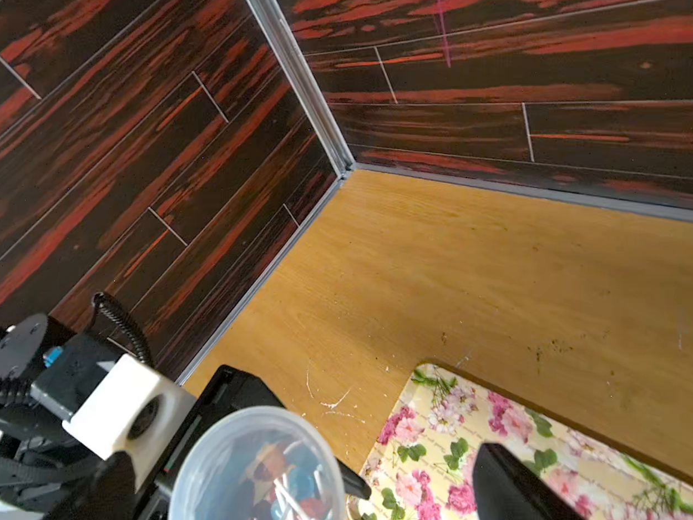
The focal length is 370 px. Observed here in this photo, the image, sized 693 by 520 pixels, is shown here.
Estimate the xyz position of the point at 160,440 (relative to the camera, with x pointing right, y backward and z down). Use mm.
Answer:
(-91, -172, 82)

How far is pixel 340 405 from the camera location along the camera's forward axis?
22.26 inches

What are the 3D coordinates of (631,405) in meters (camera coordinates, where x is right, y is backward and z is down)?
(0.295, -0.437, 0.143)

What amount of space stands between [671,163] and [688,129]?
0.174 feet

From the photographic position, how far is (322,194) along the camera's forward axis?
3.210 feet

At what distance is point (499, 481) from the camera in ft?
0.313

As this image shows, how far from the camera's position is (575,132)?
1.811ft

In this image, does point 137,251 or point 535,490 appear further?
point 137,251

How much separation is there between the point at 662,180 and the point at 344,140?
583mm

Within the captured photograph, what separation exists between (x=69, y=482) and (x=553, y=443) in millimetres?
463

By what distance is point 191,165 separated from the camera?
705 millimetres

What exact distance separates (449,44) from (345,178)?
0.413 m

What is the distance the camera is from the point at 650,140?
1.658 ft

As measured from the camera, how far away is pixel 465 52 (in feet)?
1.803

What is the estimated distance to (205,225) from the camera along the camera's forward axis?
2.499 feet

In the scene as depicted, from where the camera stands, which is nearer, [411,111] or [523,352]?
[523,352]

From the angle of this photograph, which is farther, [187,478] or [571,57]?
[571,57]

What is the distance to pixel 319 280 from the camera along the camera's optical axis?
2.428 ft

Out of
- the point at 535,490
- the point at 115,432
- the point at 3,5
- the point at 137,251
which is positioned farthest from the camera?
the point at 137,251

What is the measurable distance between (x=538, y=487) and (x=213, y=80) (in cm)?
77.4

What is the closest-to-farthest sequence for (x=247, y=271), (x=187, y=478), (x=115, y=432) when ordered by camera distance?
1. (x=187, y=478)
2. (x=115, y=432)
3. (x=247, y=271)

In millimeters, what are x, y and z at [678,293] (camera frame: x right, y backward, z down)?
(377, -484, 35)

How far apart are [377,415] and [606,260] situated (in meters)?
0.358
